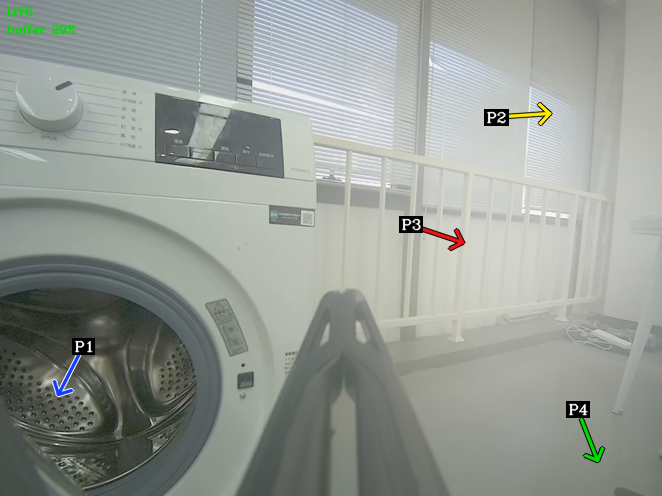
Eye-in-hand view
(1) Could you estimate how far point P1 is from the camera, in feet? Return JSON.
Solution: {"result_ft": 2.0}
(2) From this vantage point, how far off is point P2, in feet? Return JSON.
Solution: {"result_ft": 6.7}
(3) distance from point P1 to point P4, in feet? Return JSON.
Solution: {"result_ft": 4.4}
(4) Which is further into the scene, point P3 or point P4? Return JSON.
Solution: {"result": "point P3"}
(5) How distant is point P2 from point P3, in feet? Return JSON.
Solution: {"result_ft": 3.7}
